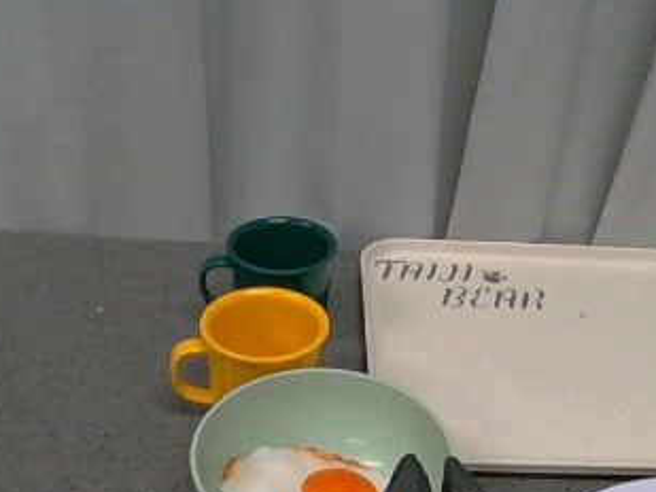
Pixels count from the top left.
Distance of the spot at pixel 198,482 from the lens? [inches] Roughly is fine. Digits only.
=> 16
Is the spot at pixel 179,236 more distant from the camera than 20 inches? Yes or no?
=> yes
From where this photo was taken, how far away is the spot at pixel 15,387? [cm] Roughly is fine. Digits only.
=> 55
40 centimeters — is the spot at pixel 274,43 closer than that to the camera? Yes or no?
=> no
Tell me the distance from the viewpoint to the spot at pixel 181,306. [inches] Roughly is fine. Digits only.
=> 25
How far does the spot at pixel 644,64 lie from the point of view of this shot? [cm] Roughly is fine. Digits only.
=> 66
